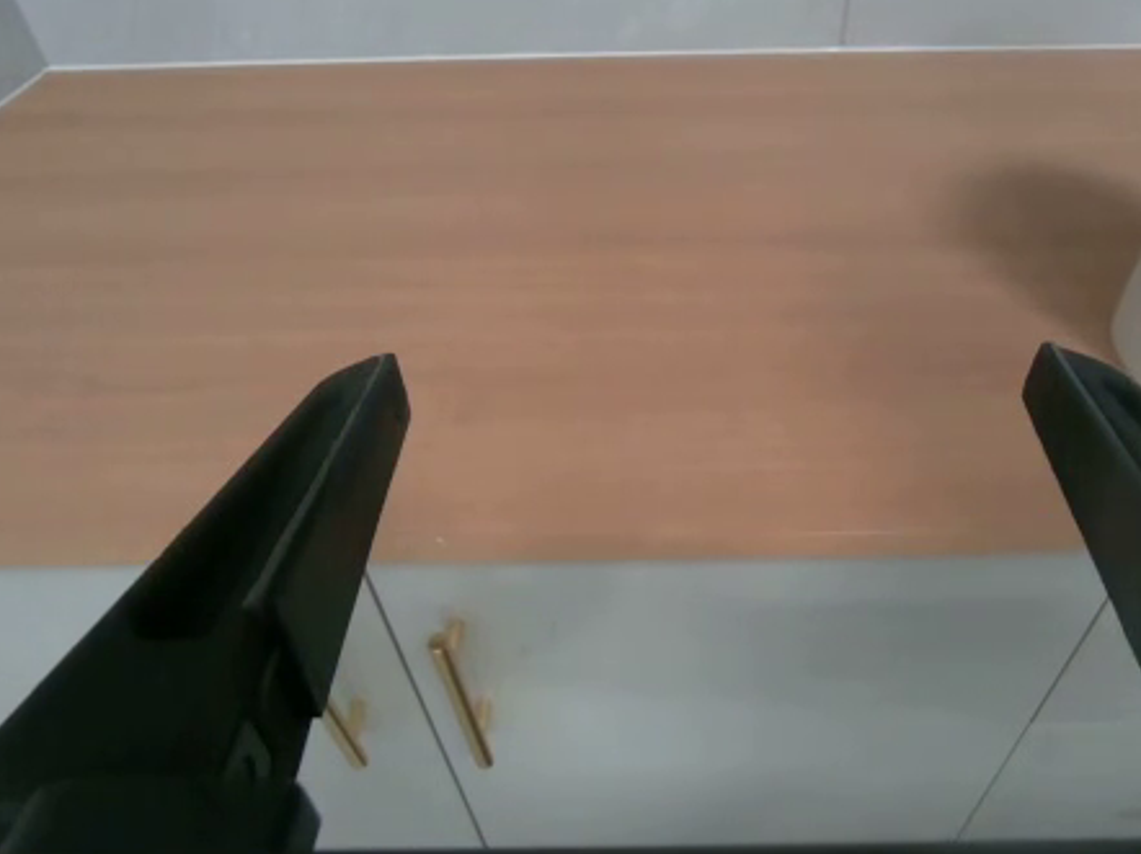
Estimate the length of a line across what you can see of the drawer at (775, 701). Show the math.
Physical size ≈ 37.9 cm
Edge pixels: (429, 708), (1041, 697)
Size in pixels = √((1041 − 429)² + (708 − 697)²) = 612 px
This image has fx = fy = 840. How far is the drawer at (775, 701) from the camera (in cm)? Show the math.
Depth = focal length × physical size / size in pixels = 840 × 37.9 / 612 = 52.0 cm
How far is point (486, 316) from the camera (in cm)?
49.9
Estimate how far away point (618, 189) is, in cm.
60.3
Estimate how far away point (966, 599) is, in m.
0.420
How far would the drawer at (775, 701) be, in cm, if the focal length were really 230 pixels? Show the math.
Depth = focal length × physical size / size in pixels = 230 × 37.9 / 612 = 14.2 cm
